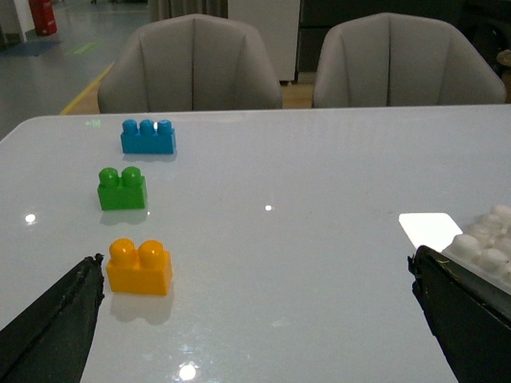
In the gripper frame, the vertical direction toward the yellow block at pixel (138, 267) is down.
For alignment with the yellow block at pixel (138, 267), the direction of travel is left.
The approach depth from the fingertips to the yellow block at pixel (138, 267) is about 8.5in.
